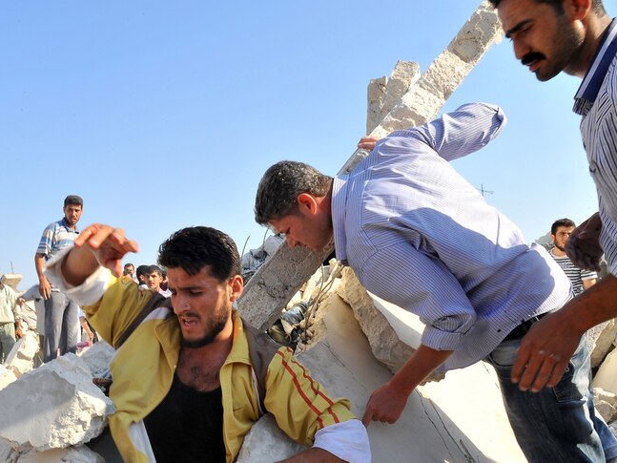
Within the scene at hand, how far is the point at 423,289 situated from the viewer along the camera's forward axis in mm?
2380

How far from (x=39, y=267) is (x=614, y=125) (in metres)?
5.54

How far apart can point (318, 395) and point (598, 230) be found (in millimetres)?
1320

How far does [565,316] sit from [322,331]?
6.67ft

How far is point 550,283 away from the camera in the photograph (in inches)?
102

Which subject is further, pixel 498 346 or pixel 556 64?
pixel 498 346

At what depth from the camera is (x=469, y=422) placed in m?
3.66

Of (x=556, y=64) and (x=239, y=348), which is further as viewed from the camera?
(x=239, y=348)

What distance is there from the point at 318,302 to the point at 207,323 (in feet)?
5.99

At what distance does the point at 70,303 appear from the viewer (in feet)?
20.1

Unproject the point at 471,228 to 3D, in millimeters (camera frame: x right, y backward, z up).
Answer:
(662, -2549, 12)

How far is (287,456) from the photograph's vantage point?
2288 millimetres

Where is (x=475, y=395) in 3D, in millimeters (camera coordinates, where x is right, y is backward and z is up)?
(1058, -3984, -1042)

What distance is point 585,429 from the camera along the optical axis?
8.45 feet

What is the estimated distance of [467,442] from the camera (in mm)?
3414

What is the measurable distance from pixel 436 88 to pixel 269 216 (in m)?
1.97

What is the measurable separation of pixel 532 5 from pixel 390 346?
2031 mm

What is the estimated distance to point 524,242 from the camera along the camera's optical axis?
271 cm

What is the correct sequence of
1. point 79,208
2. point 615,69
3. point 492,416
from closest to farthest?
point 615,69
point 492,416
point 79,208

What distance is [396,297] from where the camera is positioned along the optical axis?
2509 millimetres

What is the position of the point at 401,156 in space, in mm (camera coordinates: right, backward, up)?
(415, -2778, 335)

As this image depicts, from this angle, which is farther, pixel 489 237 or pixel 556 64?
pixel 489 237

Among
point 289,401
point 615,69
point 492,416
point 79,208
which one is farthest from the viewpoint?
point 79,208
